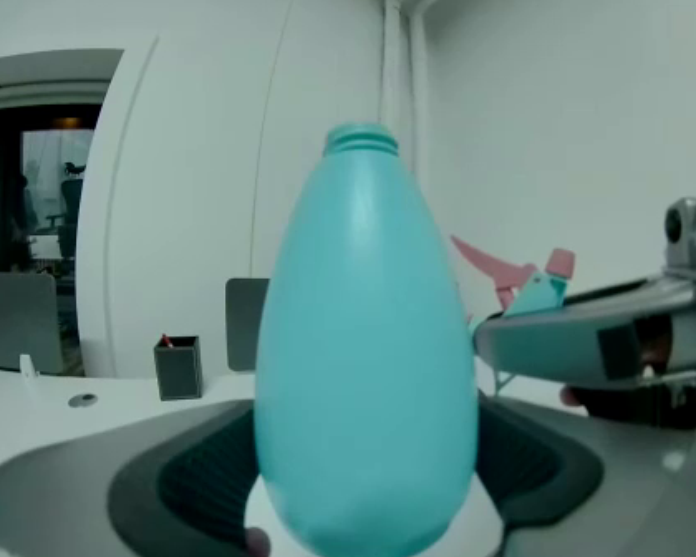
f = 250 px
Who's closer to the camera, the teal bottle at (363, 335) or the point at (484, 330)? teal bottle at (363, 335)
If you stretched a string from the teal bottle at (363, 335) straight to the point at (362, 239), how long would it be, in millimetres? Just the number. 21
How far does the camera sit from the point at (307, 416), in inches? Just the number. 2.0
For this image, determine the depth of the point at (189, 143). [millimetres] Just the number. 666
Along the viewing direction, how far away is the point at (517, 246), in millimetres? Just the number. 799
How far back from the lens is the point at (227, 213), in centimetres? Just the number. 75.5
